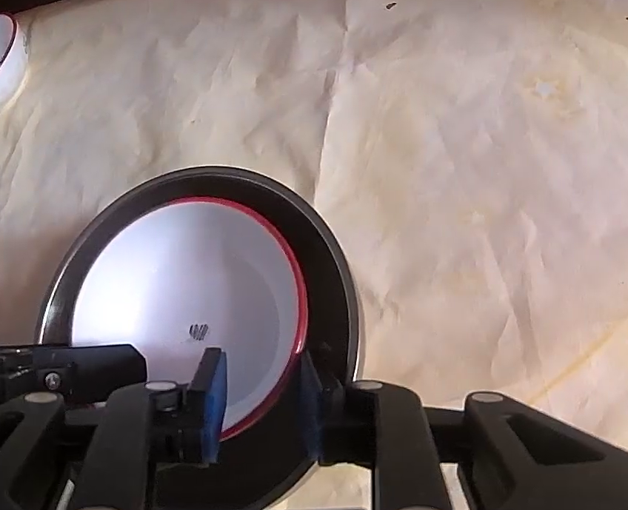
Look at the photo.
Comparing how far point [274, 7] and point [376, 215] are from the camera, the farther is point [274, 7].
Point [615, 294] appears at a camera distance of 18.1cm.
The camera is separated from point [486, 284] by 19.9cm.
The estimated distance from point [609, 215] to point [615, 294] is 3.2cm.
